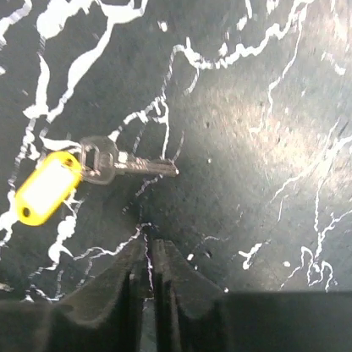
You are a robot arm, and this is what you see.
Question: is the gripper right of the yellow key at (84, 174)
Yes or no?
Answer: yes

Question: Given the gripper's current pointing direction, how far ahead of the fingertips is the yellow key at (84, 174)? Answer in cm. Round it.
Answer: 5 centimeters along the approach axis.

